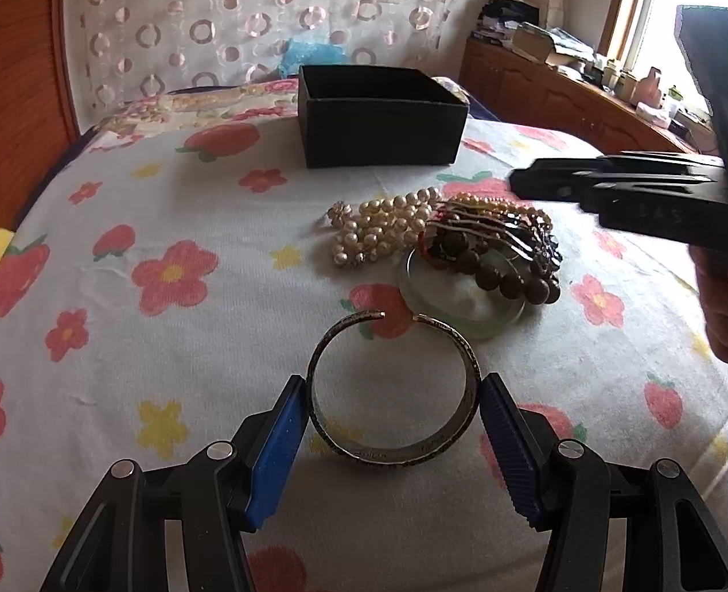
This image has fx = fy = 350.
Between the surface at (502, 153) and the surface at (552, 65), the one more in the foreground is the surface at (502, 153).
From the viewpoint of this photo, the surface at (574, 363) is 0.16 metres away.
From the lens, the surface at (311, 304) is about 0.17 metres away.
From the lens, the surface at (486, 364) is about 0.16 metres away.
The picture puts the surface at (629, 184) at a depth of 0.11 metres.
